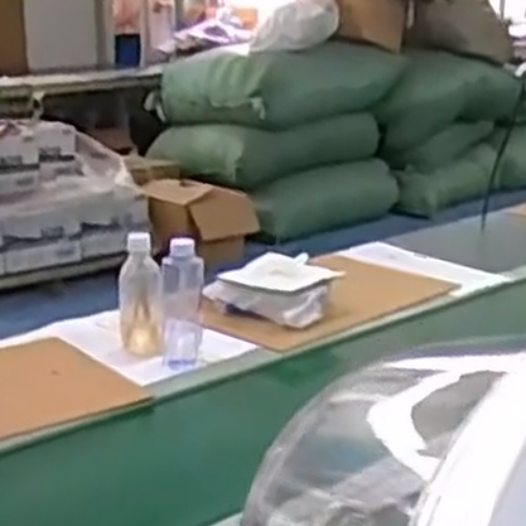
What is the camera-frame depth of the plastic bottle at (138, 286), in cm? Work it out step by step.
Edges: (140, 231), (140, 358)
True size across the line of sight: about 18.7 cm
Apparent size = 358 - 231 = 127 px
Focal length: about 1010 px
Depth = focal length * true size / apparent size = 1010 * 18.7 / 127 = 148.7 cm
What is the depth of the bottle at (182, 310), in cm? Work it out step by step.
Edges: (182, 237), (182, 368)
True size across the line of sight: about 18.7 cm
Apparent size = 368 - 237 = 131 px
Depth = focal length * true size / apparent size = 1010 * 18.7 / 131 = 144.2 cm
